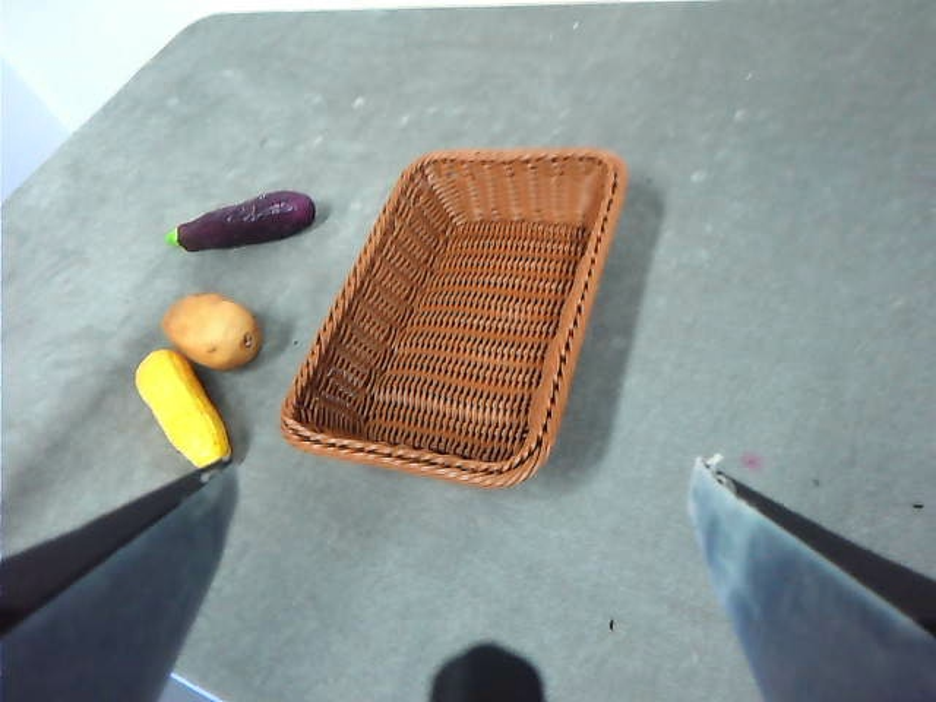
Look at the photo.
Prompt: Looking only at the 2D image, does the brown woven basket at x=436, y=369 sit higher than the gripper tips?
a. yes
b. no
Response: a

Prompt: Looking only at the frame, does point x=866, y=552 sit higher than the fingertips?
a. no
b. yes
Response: a

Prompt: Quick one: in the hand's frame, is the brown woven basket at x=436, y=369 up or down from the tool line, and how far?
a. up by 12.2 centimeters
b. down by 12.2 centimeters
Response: b

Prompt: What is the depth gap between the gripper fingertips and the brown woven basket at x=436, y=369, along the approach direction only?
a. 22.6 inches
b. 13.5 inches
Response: b

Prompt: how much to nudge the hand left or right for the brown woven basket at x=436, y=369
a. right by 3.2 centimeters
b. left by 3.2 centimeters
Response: b

